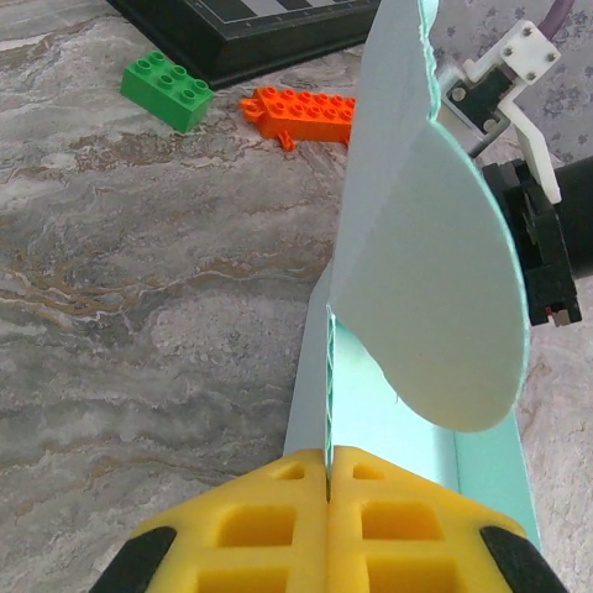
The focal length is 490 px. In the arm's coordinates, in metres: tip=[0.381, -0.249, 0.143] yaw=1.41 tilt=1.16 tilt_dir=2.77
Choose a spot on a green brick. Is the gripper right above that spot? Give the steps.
Green brick: at (159, 85)
Where the gripper would land: (184, 576)
Error right in the image: about -0.067 m
Error up in the image: about 0.260 m
Image right, in the arm's axes = (cos(yaw), sin(yaw)) = (cos(1.41), sin(1.41)) = (0.160, 0.987)
Image up, in the arm's axes = (-sin(yaw), cos(yaw)) = (-0.987, 0.160)
Move = error right * image right + error up * image up = -0.067 * (0.160, 0.987) + 0.260 * (-0.987, 0.160) = (-0.267, -0.025) m
Target = tip + move = (0.381, -0.249) + (-0.267, -0.025) = (0.114, -0.274) m
Length of the move = sqrt((-0.267)^2 + (-0.025)^2) = 0.268 m
Lined up (within 0.02 m)? 0.268 >= 0.02, so no
